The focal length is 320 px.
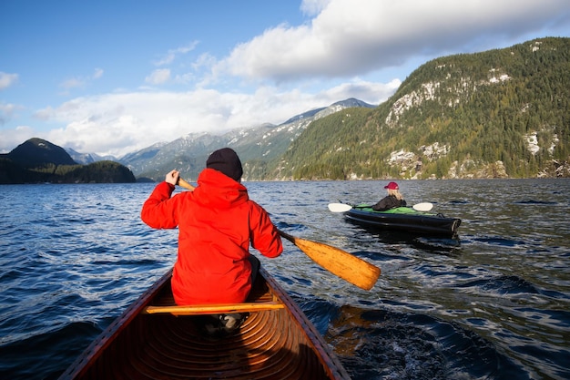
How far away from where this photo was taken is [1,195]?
230 ft

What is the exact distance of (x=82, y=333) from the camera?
6.79 m

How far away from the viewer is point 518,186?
6425 centimetres

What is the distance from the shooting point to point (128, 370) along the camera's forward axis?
4066 millimetres

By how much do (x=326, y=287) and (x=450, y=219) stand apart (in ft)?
26.4

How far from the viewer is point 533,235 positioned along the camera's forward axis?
591 inches

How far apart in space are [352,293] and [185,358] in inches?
208

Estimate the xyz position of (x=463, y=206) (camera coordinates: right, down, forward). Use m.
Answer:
(15.86, 1.46, 28.50)

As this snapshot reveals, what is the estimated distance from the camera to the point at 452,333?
627 centimetres

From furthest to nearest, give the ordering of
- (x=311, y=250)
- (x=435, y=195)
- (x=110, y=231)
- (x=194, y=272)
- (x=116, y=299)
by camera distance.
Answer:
(x=435, y=195), (x=110, y=231), (x=116, y=299), (x=311, y=250), (x=194, y=272)

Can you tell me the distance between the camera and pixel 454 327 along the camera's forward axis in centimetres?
650

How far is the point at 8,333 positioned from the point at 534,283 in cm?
1279

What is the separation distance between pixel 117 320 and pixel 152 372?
2.74 feet

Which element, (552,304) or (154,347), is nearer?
(154,347)

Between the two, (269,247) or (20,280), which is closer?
(269,247)

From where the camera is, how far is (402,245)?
14.4 meters

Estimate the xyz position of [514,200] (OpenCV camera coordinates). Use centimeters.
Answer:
(2300, 110, 3212)

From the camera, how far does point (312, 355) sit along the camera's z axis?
13.0 feet

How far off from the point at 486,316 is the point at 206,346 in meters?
5.97

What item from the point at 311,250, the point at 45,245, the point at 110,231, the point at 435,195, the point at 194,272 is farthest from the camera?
the point at 435,195

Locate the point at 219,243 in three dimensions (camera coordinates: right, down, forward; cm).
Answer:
(-81, 67, 399)

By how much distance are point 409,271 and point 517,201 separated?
2755 centimetres

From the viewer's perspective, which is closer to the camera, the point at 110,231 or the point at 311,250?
the point at 311,250
